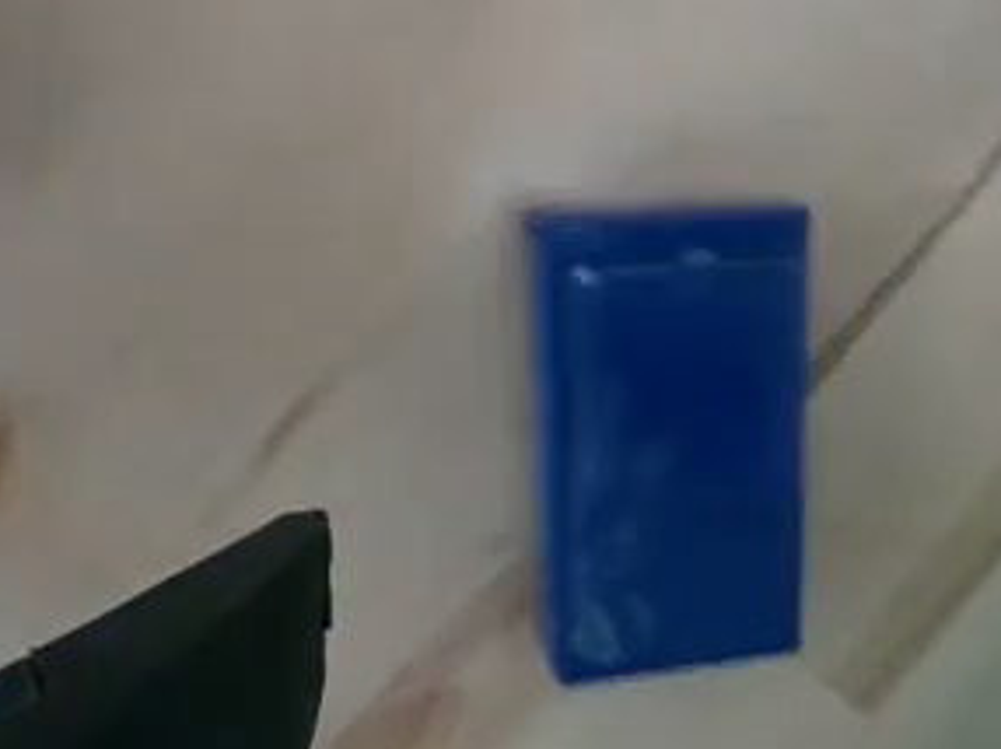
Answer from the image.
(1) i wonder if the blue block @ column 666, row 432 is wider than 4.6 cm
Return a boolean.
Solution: false
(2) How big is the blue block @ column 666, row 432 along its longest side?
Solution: Somewhere around 6.0 cm.
